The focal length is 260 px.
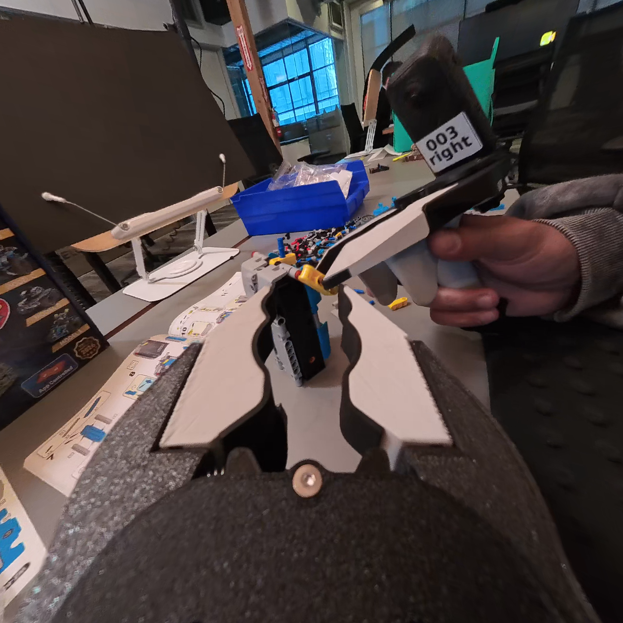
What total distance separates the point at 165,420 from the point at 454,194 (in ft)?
0.53

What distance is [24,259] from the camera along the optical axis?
0.29 metres

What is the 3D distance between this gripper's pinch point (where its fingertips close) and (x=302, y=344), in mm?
89

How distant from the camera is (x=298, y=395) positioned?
241 mm

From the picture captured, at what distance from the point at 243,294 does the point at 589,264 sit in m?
0.38

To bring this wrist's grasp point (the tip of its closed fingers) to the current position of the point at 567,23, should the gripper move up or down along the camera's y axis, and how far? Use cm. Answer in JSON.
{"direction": "up", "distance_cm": 105.9}

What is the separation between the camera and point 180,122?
1.611 feet

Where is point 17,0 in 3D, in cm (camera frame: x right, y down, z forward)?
(-282.7, -299.6, 251.5)

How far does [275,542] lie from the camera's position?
0.04 metres

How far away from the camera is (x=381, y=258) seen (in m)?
0.14

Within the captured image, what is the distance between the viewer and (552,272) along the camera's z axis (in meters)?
0.18

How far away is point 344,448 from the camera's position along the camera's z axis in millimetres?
192

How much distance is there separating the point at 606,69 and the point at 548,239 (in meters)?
1.38

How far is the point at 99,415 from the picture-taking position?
0.27m

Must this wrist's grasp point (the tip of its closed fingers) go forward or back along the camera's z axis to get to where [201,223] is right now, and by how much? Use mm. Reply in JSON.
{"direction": "forward", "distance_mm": 412}

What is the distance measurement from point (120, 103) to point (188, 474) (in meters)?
0.60

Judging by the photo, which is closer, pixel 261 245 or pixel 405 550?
pixel 405 550

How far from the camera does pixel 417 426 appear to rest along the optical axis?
0.07m

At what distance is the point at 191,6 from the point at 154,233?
4104 mm

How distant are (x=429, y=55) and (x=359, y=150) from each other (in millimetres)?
3421

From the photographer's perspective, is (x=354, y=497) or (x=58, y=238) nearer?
(x=354, y=497)

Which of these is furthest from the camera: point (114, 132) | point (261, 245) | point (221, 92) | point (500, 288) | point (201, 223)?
point (221, 92)

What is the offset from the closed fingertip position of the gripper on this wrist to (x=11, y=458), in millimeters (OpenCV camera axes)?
(-291, 157, 101)

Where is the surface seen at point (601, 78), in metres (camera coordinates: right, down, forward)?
(1.013, -0.814, 0.914)

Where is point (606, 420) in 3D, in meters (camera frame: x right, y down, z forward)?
(0.172, 0.063, 0.152)

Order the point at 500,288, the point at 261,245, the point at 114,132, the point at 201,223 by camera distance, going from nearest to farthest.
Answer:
the point at 500,288 < the point at 114,132 < the point at 201,223 < the point at 261,245

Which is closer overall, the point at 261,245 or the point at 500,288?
the point at 500,288
